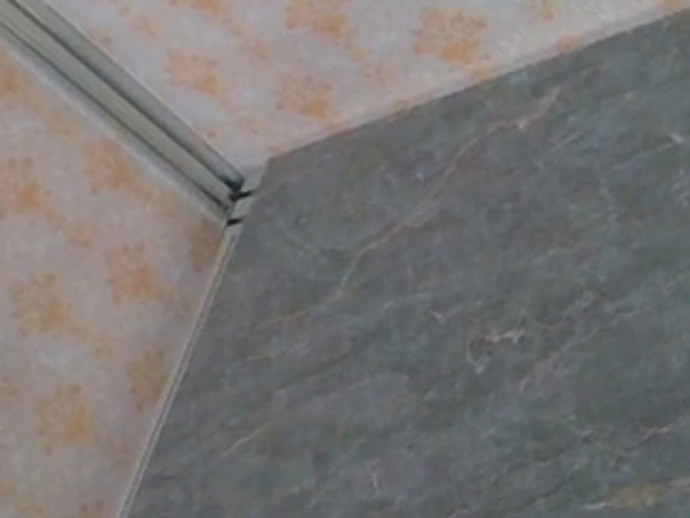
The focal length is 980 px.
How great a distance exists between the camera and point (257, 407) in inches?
25.53

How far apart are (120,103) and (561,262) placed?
1.432 ft

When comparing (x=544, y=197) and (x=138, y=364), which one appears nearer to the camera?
(x=544, y=197)

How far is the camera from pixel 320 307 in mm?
668

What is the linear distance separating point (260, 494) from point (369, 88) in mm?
325

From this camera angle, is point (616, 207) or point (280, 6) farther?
point (280, 6)

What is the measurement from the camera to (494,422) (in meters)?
0.509

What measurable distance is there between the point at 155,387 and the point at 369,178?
0.267 m

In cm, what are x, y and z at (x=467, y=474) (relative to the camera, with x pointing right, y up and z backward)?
(6.1, -11.0, -50.0)

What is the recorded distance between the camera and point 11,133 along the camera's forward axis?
2.504 feet

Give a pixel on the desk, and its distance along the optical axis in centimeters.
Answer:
(646, 282), 49.9 centimeters

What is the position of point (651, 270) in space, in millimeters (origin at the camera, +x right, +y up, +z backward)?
(152, -6, -501)

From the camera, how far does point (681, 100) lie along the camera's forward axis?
55.8 centimetres

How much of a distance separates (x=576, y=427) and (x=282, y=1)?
0.385 meters

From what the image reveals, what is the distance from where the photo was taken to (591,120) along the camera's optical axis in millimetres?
597

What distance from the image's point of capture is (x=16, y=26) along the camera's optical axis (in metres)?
0.765

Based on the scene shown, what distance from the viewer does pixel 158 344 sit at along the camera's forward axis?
83.4cm

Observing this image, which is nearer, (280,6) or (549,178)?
(549,178)
